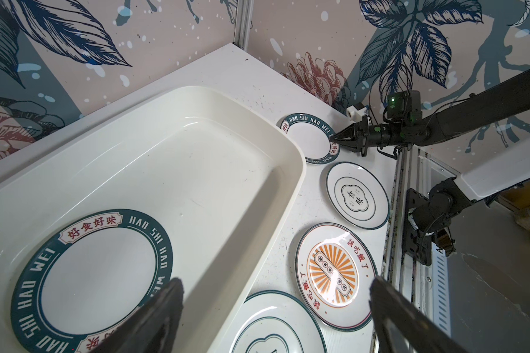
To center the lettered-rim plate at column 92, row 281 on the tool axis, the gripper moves 260 millimetres left and 170 millimetres down.
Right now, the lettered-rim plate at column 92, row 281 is 337 millimetres from the gripper tips.
